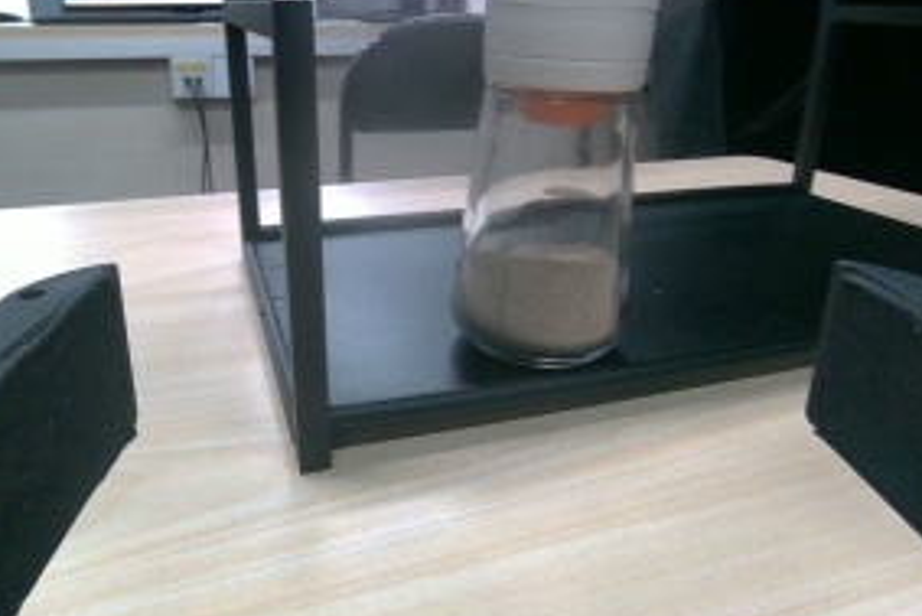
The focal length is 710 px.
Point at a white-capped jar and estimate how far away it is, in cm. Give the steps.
Position in the image: (552, 158)
Edge pixels: (472, 155), (634, 174)
Apparent size = √((634 − 472)² + (174 − 155)²) = 163 px
True size ≈ 7.3 cm
Distance from the camera = focal length × true size ÷ apparent size = 710 × 7.3 ÷ 163 = 31.8 cm
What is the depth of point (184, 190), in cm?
162.4
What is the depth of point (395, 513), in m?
0.247
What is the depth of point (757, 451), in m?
0.281
